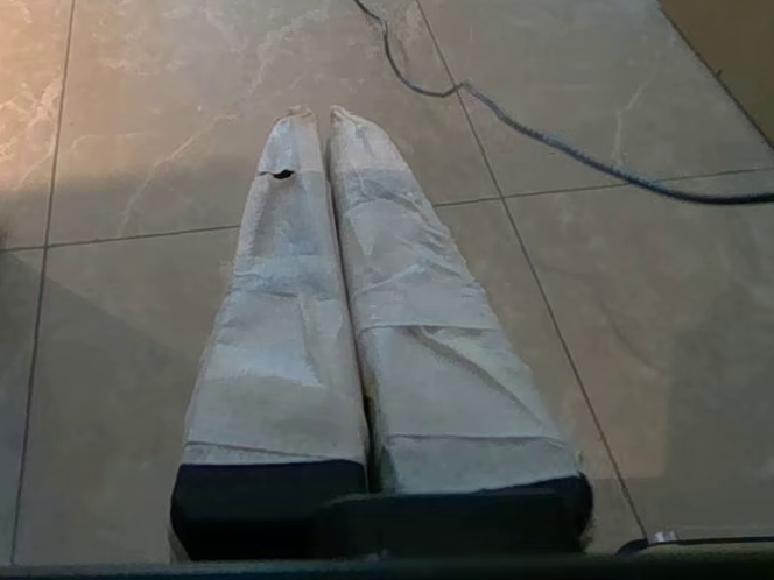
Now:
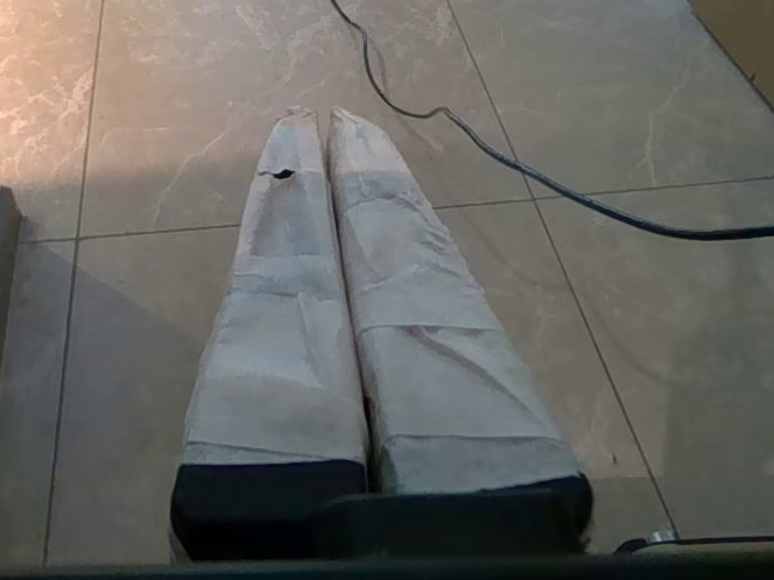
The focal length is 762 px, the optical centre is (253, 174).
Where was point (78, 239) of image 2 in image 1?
[47, 247]
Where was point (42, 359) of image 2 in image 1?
[10, 369]
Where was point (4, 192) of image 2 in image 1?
out of view
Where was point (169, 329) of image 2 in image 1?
[138, 335]
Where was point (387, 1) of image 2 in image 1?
[357, 2]
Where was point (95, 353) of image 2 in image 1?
[62, 362]
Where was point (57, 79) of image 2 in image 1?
[27, 86]
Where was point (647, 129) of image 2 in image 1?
[615, 126]
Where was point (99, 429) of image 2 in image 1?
[67, 438]
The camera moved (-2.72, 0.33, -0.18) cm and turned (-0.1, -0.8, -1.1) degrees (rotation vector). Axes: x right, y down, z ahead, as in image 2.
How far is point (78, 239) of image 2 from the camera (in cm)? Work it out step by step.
Match in image 1: (47, 247)
Lens distortion: small
With the camera's turn undone = (47, 247) rotated by (0.1, 0.8, 1.1) degrees = (57, 242)
Parallax in x = 57 - 78 = -21 px
Pixels from centre = 57 - 253 = -196 px
Depth = (focal length * move right - pixels from centre * move ahead) / parallax = (762 * (-2.72) - (-196) * (-0.18)) / (-21) = (-2072.64 - 35.28) / (-21) = -2107.92 / (-21) = 100.4 cm
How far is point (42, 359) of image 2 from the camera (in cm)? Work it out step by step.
Match in image 1: (10, 369)
Lens distortion: small
With the camera's turn undone = (10, 369) rotated by (0.1, 0.8, 1.1) degrees = (18, 362)
Parallax in x = 18 - 42 = -24 px
Pixels from centre = 18 - 253 = -235 px
Depth = (focal length * move right - pixels from centre * move ahead) / parallax = (762 * (-2.72) - (-235) * (-0.18)) / (-24) = (-2072.64 - 42.3) / (-24) = -2114.94 / (-24) = 88.1 cm
